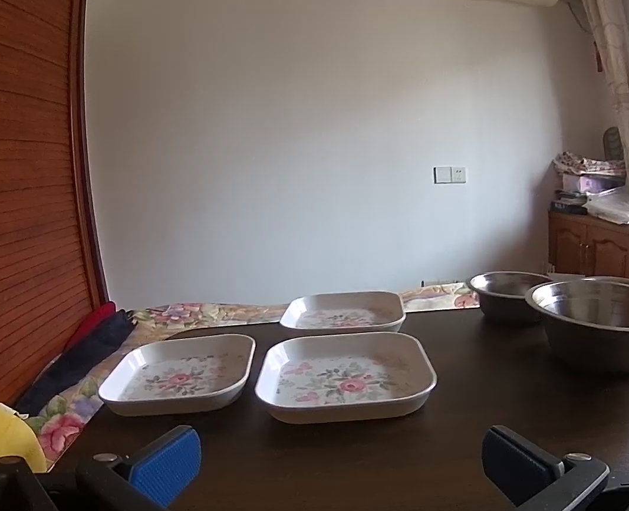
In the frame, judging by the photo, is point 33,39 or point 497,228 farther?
point 497,228

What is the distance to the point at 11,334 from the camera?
84.8 centimetres

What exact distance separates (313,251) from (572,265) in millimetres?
1352

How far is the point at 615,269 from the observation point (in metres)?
1.635

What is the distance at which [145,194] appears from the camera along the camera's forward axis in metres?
2.235

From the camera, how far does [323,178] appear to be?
7.284 ft

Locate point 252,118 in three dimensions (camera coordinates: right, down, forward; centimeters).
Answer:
(-32.1, -70.9, 217.6)

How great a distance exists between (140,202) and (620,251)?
2.352m

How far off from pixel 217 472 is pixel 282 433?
2.50 inches

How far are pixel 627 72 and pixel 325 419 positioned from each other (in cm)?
237.0

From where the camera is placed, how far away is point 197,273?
2297 millimetres

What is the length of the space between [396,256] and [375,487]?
81.66 inches

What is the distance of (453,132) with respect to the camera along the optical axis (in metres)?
2.173

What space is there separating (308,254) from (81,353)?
55.74 inches

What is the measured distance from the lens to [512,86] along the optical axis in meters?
2.120

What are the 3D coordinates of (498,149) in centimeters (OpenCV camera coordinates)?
(96.0, -59.8, 217.7)

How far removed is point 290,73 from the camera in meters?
2.140

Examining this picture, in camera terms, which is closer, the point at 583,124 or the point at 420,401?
the point at 420,401

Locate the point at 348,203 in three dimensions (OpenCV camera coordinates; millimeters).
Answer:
(170, -265, 2238)

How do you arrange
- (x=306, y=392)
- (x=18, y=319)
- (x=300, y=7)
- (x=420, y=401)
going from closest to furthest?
(x=420, y=401) → (x=306, y=392) → (x=18, y=319) → (x=300, y=7)

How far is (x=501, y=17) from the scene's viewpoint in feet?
6.747

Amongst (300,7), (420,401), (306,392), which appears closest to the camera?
(420,401)

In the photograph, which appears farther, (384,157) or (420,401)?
(384,157)
